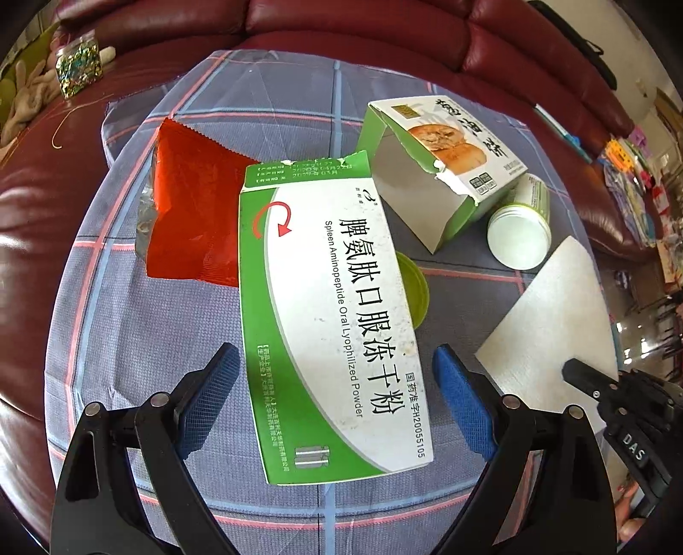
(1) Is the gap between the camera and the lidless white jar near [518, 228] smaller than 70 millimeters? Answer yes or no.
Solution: No
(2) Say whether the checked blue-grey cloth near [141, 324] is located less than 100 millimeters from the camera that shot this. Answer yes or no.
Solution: No
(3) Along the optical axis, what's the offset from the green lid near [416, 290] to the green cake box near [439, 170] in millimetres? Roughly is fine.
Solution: About -29 millimeters
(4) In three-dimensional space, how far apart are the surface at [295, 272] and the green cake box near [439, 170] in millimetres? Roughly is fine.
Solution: About 95 millimeters
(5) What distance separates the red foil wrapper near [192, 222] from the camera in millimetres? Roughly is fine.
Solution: About 111 millimeters
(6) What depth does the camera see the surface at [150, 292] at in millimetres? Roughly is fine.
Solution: About 134 millimeters
